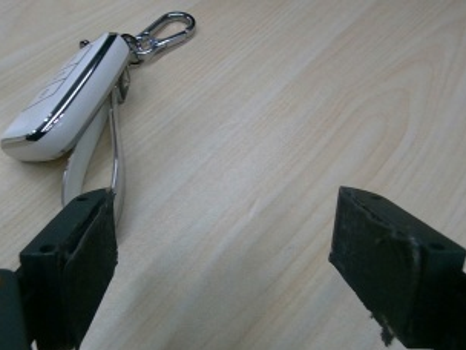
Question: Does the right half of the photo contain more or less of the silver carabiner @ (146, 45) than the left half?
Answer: Less.

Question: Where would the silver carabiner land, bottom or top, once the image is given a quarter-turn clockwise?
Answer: Top.

